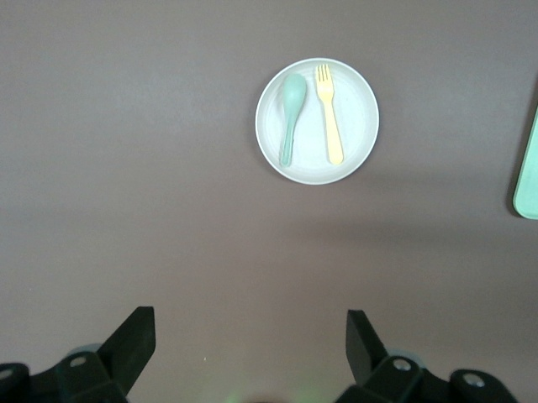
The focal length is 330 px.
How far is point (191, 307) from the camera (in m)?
0.63
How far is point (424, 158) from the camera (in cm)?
55.5
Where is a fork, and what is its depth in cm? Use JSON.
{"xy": [324, 80], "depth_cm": 52.7}
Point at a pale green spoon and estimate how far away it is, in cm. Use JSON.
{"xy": [294, 83], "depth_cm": 51.8}
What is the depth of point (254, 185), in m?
0.58
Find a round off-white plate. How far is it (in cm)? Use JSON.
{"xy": [354, 101], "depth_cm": 53.7}
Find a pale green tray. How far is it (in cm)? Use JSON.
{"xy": [525, 197], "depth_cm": 55.7}
